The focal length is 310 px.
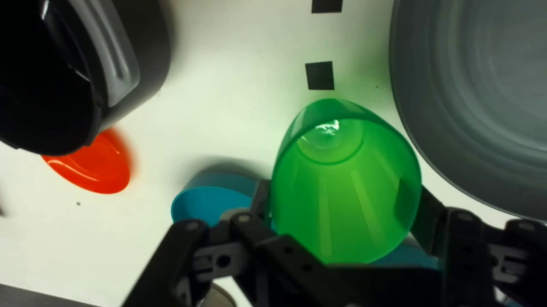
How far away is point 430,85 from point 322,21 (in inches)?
2.96

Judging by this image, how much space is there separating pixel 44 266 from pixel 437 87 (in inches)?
23.47

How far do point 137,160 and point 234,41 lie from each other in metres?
0.162

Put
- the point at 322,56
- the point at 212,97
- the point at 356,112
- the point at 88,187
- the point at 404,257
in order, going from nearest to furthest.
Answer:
the point at 356,112
the point at 322,56
the point at 212,97
the point at 404,257
the point at 88,187

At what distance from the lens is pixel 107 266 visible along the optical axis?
0.449 metres

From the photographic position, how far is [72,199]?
1.203 feet

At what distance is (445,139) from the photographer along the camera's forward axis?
0.196 metres

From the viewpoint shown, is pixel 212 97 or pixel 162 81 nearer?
pixel 162 81

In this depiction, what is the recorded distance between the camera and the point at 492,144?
203mm

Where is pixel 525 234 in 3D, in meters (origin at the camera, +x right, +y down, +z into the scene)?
(0.086, 0.028, 0.107)

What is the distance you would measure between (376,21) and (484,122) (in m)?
0.095

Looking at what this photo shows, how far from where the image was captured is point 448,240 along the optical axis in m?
0.098

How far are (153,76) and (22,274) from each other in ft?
1.806

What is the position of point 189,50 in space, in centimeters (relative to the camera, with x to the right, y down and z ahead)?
(-5.9, -7.3, 21.9)

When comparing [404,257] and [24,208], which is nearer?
[404,257]

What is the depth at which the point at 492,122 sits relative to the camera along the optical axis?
0.199 m

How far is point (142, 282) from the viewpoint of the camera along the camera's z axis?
87 mm

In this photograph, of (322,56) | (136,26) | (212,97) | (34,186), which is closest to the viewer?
(136,26)

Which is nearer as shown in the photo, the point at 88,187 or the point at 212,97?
the point at 212,97

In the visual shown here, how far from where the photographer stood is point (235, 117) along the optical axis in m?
0.245

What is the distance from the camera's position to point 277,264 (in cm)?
8.8

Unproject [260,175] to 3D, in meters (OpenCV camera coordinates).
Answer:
(-0.013, 0.019, 0.277)

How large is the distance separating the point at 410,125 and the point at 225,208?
0.194 metres
